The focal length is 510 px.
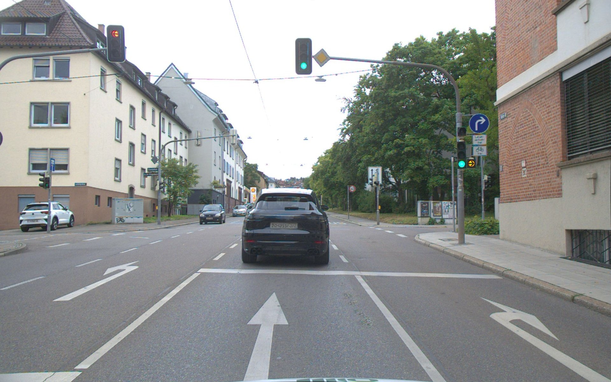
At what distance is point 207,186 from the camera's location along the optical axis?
6462 cm

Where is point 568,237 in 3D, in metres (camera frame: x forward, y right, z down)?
(12.45, 6.26, 1.15)

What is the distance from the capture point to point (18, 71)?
3370cm

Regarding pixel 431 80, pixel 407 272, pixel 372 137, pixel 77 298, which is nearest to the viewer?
pixel 77 298

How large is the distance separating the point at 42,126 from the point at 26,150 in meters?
1.80

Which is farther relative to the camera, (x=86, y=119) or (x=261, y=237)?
(x=86, y=119)

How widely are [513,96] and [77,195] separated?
27887mm

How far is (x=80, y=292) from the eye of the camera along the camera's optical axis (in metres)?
8.27

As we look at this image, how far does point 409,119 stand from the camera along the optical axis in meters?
38.0

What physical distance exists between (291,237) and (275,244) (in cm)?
35

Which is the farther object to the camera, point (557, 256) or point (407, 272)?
point (557, 256)

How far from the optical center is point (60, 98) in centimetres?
3346

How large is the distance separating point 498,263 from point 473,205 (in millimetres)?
32494

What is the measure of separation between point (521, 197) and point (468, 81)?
23.7ft

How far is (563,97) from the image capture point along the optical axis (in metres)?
12.8

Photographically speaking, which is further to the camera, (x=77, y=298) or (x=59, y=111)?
(x=59, y=111)

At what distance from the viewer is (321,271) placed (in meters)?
10.5

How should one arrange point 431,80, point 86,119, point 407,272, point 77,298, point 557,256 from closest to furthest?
point 77,298 → point 407,272 → point 557,256 → point 86,119 → point 431,80

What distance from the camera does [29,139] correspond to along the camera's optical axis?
33401mm

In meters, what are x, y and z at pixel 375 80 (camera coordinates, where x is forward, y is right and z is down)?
(42.14, 5.34, -8.43)

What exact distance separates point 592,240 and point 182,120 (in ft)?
192

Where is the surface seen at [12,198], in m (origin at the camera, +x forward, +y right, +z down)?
(33.16, -19.22, 0.67)

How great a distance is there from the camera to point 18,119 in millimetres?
33499
